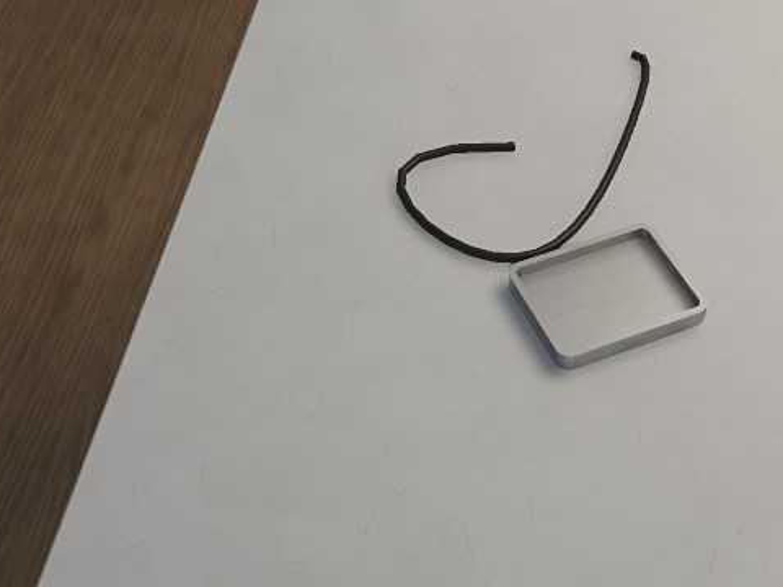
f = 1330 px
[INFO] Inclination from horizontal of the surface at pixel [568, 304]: 0°
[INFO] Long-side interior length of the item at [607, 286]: 3.8 inches
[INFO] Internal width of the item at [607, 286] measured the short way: 2.9 inches
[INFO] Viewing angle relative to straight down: 41°
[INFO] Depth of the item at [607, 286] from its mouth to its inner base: 0.3 inches
